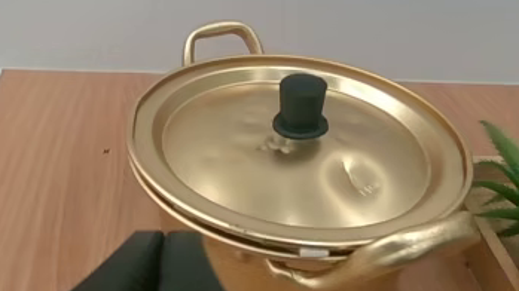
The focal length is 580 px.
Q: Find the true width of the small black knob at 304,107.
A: About 2.1 cm.
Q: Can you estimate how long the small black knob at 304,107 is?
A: About 3.2 cm.
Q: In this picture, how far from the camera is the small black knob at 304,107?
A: About 27.4 cm.
